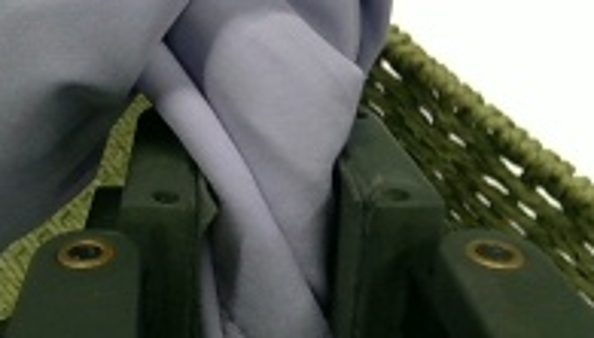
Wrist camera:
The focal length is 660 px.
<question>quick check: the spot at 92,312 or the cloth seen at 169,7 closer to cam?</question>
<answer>The spot at 92,312</answer>
